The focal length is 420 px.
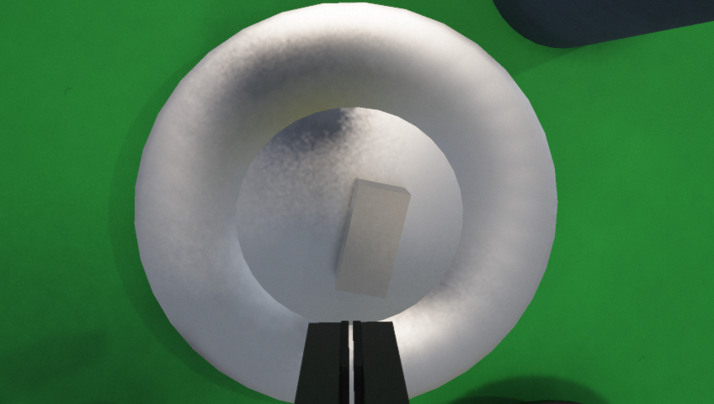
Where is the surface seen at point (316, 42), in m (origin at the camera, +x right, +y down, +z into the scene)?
(-0.017, -0.066, 0.176)

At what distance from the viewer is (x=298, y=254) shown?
0.680ft

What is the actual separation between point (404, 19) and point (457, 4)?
3.1 centimetres

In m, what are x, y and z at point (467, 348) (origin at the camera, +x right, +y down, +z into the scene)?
(0.056, 0.074, 0.216)

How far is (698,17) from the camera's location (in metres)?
0.119

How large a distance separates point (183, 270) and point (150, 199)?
0.118 ft

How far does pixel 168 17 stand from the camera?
0.181 metres

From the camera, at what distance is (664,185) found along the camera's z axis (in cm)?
21.6

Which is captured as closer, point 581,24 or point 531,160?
point 581,24

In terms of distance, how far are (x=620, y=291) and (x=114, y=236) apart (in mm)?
262

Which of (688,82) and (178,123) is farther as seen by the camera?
(688,82)

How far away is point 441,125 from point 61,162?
0.174 metres

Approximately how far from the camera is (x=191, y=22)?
182 mm

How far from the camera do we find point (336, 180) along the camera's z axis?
20.0 cm

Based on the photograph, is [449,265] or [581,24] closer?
[581,24]

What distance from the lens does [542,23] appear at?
170 millimetres

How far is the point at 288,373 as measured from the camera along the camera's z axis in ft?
0.699

